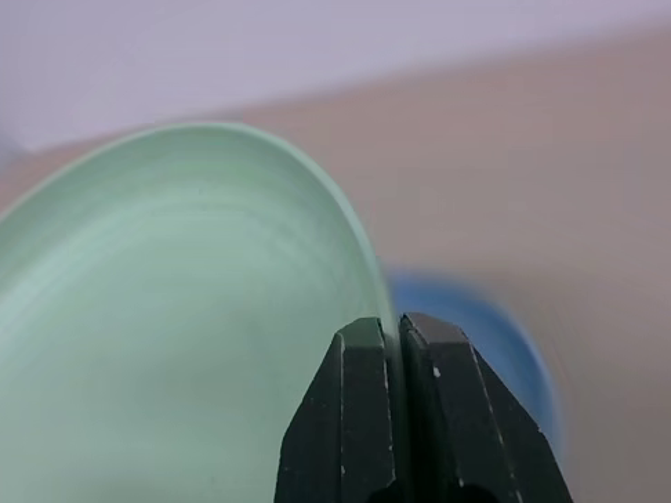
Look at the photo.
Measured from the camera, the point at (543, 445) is sixty-seven millimetres away.
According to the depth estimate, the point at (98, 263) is one hundred eighty-three millimetres from the camera.
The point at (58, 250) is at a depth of one hundred ninety-three millimetres.
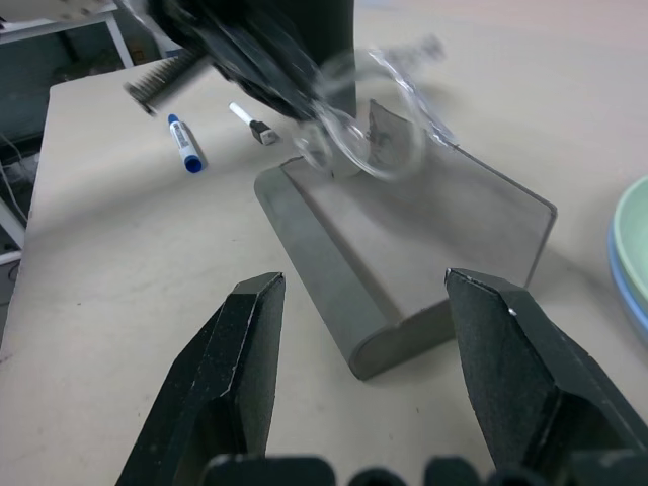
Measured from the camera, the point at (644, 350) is one hundred fifty-six millimetres away.
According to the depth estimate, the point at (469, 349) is eighty-eight millimetres from the camera.
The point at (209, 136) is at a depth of three hundred sixty-one millimetres.
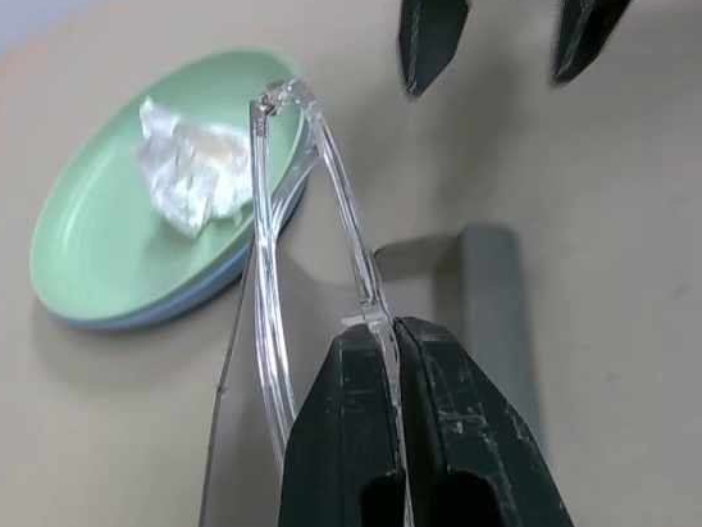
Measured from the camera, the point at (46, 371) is two hundred sixty-eight millimetres away.
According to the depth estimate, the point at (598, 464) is one hundred fifty-five millimetres from the camera.
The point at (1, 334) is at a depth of three hundred one millimetres.
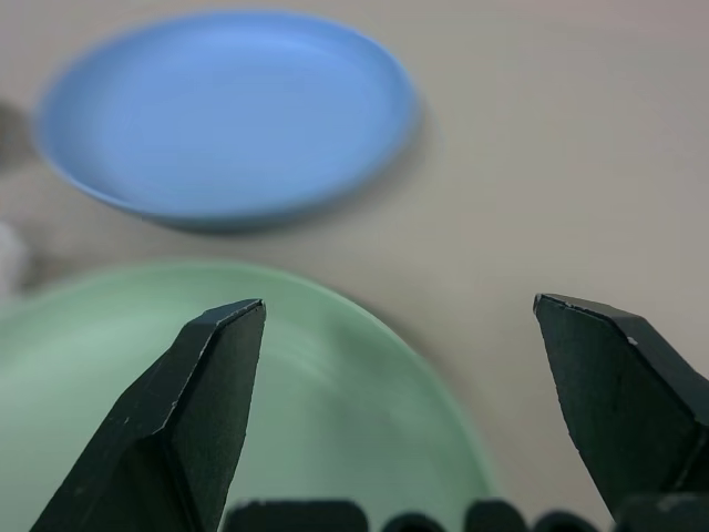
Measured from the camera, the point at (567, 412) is eighty-nine millimetres away.
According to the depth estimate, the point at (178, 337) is seventy-six millimetres from the camera.
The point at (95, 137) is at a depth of two hundred thirteen millimetres.
